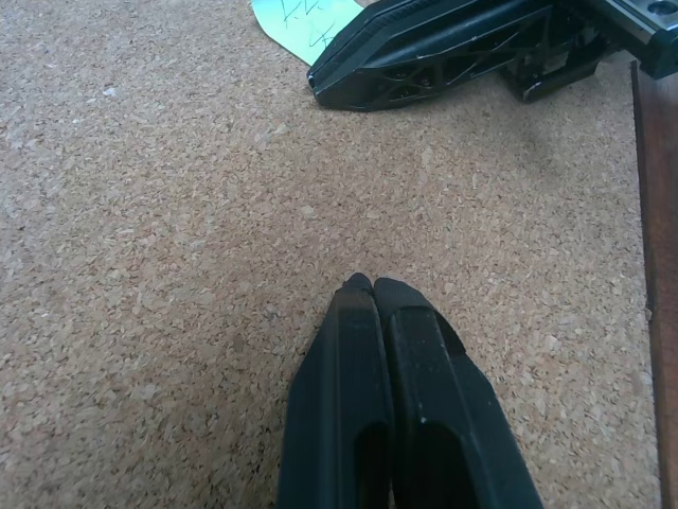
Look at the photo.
### Distance of the surface at (539, 383) from the lens? Use cm. A rough figure will do. Leave out the unit.
10

### Can you tell how far the surface at (214, 212) is from the camera? Use cm. A rough figure will do. Leave out the unit.
12

### Measure the surface at (461, 82) to the surface at (553, 240), straight line. Use cm. A rough figure will do. Leave out the unit.
6

### How far is the surface at (539, 383) to the surface at (214, 212)? Use cm. A rough figure will do. Leave out the unit.
10

